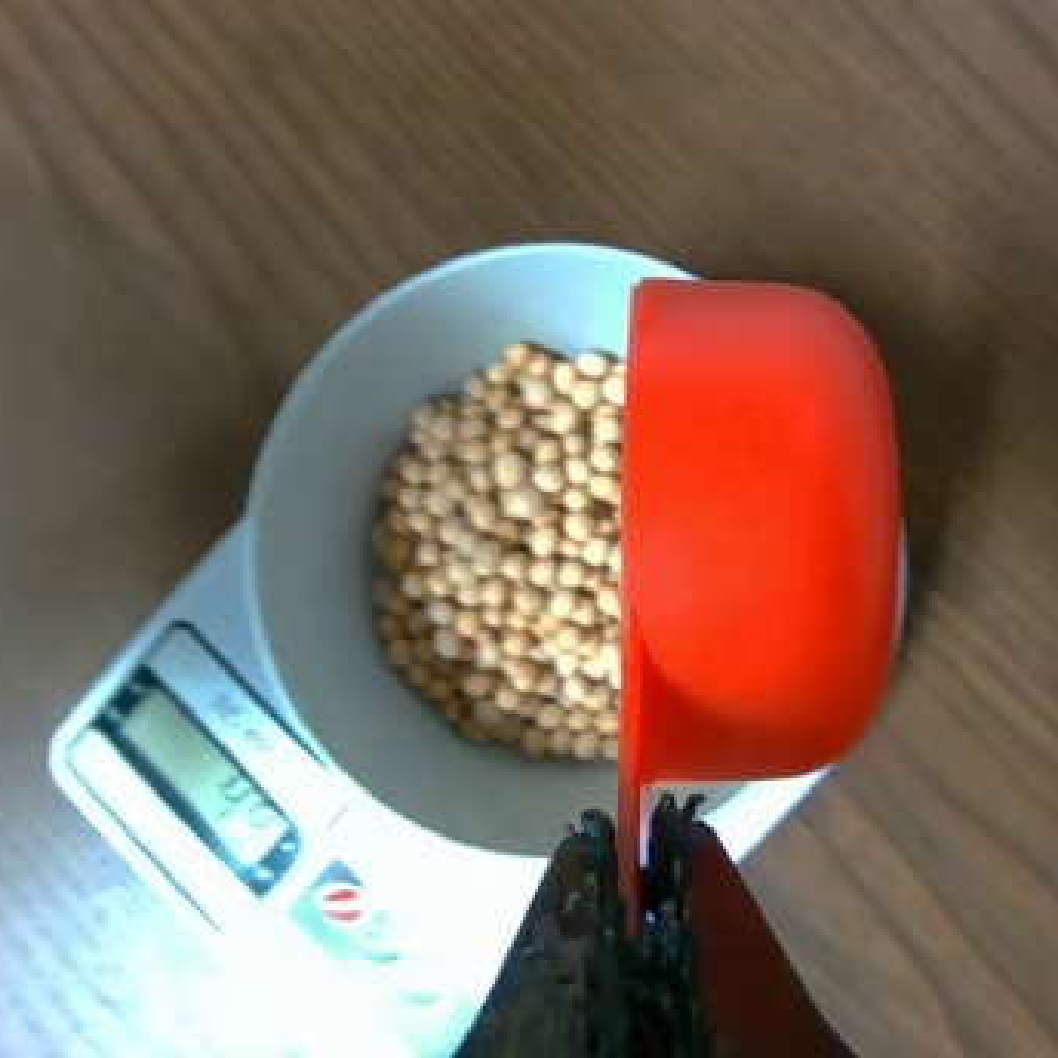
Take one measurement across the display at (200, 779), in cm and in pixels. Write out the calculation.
Actual size ≈ 5.4 cm
Edges: (134, 707), (270, 854)
Size in the image = sqrt((270 - 134)^2 + (854 - 707)^2) = 200 px
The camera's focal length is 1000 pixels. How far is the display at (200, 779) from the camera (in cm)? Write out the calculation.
Distance = focal length * actual size / size in the image = 1000 * 5.4 / 200 = 27.0 cm
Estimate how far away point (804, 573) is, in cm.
9.1
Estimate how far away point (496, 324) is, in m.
0.215
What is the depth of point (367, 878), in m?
0.256
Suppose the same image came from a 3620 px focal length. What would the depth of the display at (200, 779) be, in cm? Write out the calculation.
Distance = focal length * actual size / size in the image = 3620 * 5.4 / 200 = 97.7 cm
